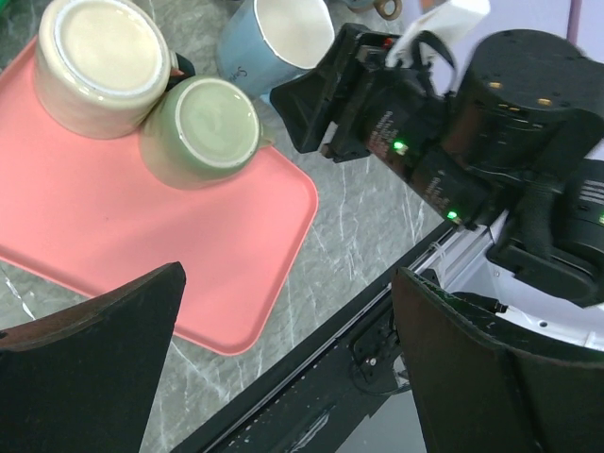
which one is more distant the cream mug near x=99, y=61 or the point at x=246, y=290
The point at x=246, y=290
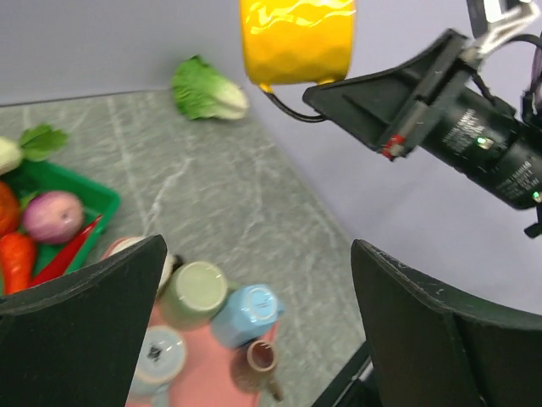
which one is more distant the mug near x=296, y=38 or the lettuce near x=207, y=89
The lettuce
